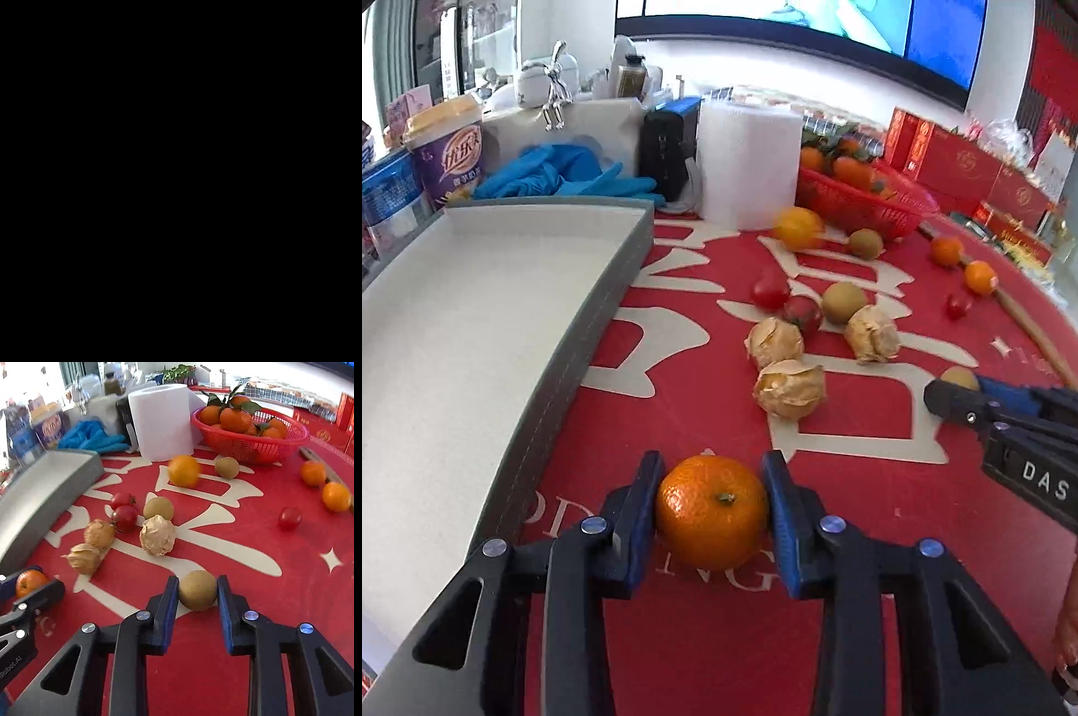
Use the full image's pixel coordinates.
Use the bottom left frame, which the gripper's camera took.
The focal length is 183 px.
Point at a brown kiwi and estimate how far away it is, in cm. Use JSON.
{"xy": [197, 590], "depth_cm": 10.4}
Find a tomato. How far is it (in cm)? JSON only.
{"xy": [290, 517], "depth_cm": 14.7}
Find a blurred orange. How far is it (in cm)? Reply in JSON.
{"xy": [184, 470], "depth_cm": 17.9}
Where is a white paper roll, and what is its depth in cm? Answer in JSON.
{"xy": [164, 424], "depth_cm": 19.6}
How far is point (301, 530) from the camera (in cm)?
15.6
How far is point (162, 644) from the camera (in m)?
0.063
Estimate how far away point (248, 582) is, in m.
0.130
